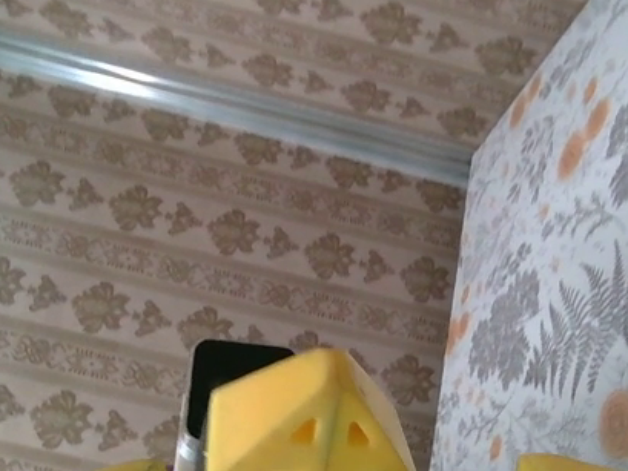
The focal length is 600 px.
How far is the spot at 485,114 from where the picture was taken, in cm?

78.8 centimetres.

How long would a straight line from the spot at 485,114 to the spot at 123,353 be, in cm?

About 55.8 centimetres apart.

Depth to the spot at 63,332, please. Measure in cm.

It's 75.0 centimetres away.

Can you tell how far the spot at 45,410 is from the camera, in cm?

About 71.5 centimetres.

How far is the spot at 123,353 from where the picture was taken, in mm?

The spot at 123,353 sits about 750 millimetres away.

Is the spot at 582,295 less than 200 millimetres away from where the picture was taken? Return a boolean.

false

